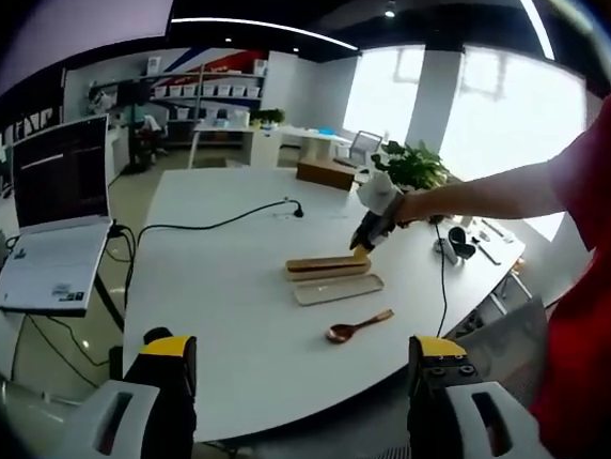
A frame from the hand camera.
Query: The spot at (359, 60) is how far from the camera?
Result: around 11.9 feet
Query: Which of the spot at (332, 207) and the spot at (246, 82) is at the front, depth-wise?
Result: the spot at (332, 207)
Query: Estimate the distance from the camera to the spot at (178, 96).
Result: around 13.6 feet
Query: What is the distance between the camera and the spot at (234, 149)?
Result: around 15.3 feet
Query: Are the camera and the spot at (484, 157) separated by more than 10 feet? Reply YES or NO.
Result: NO
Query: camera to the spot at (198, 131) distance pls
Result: around 8.9 feet
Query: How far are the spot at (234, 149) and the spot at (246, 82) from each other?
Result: around 6.0 feet
